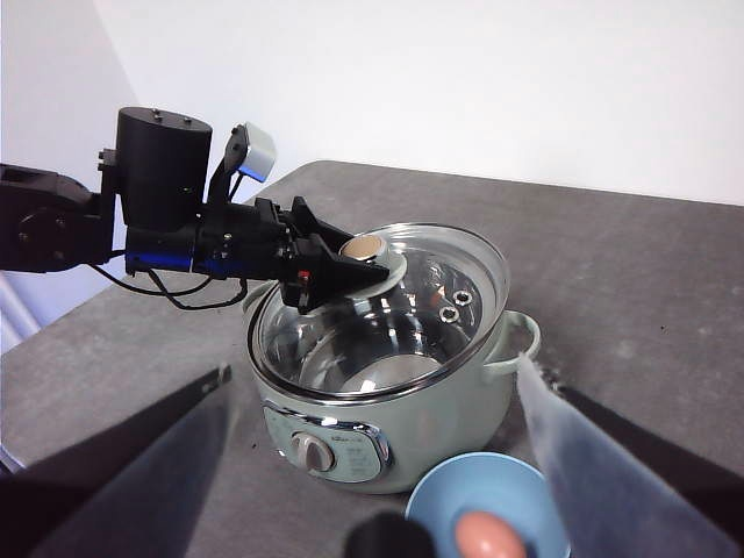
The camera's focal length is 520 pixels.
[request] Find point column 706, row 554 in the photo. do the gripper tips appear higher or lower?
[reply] higher
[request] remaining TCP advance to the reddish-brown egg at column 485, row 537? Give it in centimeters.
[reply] 18 cm
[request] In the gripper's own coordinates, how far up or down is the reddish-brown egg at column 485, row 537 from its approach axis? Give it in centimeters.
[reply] 25 cm down
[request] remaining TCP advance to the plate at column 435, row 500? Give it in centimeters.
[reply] 21 cm
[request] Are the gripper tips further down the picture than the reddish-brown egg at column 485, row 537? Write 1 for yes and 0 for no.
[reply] 0
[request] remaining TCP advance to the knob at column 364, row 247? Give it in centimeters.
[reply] 31 cm
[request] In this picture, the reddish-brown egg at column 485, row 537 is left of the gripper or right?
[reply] right
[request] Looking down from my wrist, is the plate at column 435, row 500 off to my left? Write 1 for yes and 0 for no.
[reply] 0
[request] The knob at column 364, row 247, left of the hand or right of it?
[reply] left
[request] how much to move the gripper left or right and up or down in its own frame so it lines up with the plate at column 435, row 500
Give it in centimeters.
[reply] 4 cm right, then 24 cm down
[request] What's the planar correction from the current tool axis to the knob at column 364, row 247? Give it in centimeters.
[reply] 1 cm left, then 7 cm down
